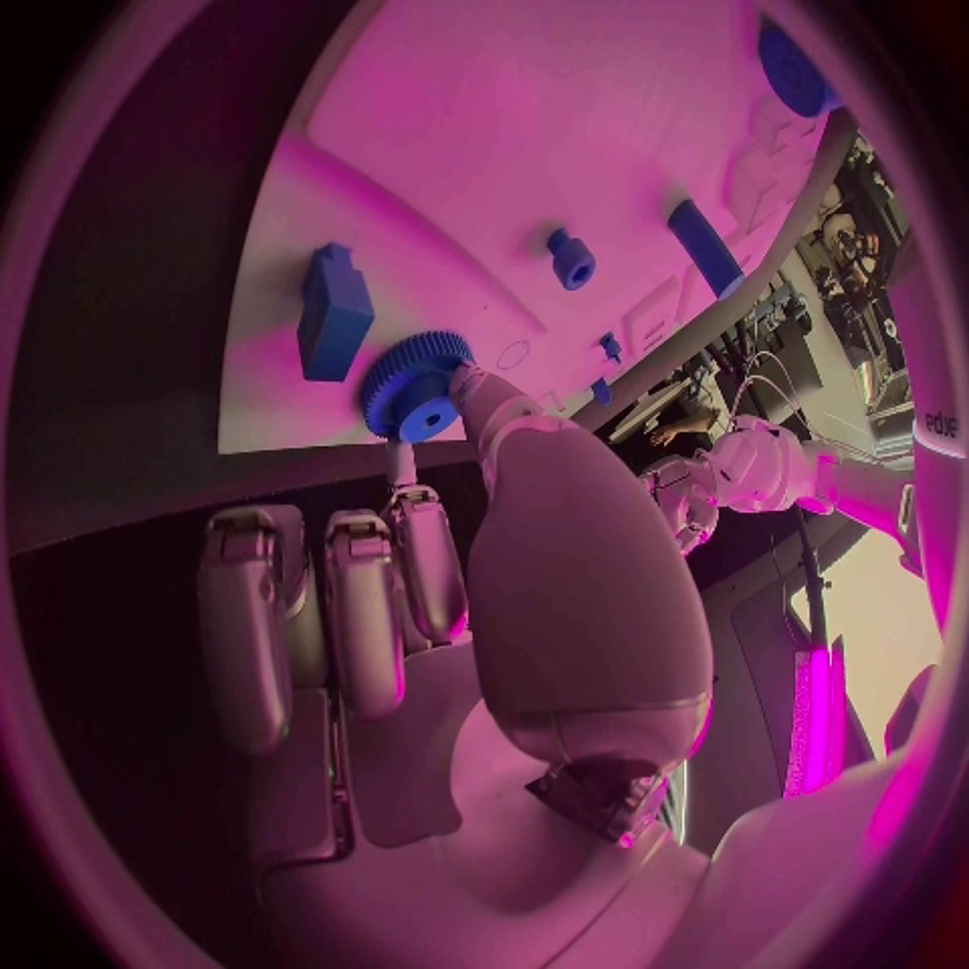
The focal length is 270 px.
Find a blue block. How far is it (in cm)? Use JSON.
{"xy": [332, 307], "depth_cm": 5.0}
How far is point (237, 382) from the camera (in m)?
0.075
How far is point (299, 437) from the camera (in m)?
0.124
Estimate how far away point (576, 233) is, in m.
0.078
